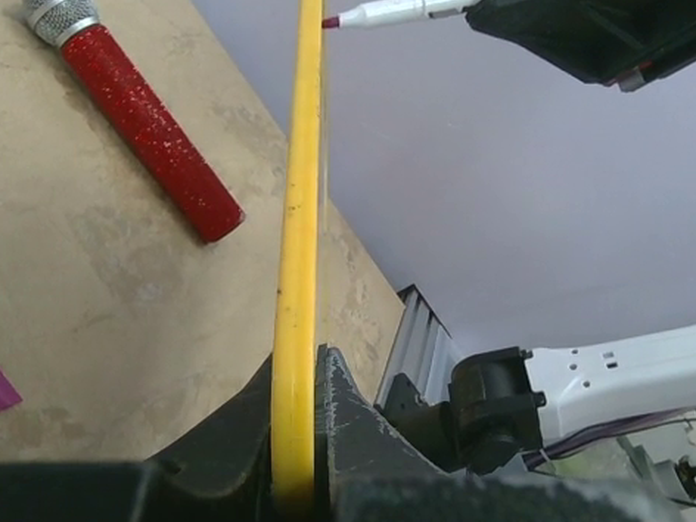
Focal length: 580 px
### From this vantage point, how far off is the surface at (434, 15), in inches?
Roughly 7.6 in.

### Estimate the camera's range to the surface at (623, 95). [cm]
About 64.5 cm from the camera.

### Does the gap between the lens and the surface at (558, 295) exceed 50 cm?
Yes

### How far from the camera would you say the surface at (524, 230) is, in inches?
29.2 in from the camera.

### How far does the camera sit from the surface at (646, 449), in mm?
Maybe 1309 mm.

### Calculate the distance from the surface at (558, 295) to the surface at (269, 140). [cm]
Best guess: 42.9 cm.

